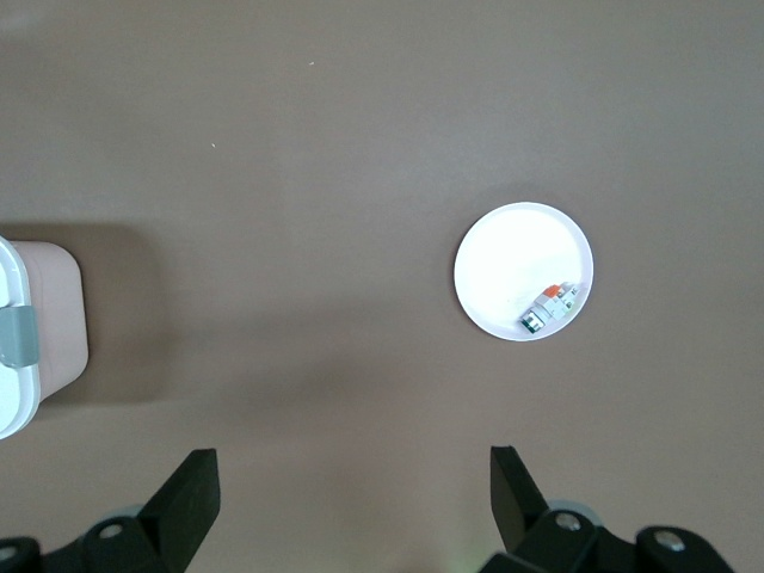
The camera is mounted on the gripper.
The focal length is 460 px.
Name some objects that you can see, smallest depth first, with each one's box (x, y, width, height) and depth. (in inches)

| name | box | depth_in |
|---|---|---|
| white plastic container | [0, 238, 88, 201] | 20.6 |
| white round plate | [455, 203, 138, 138] | 24.3 |

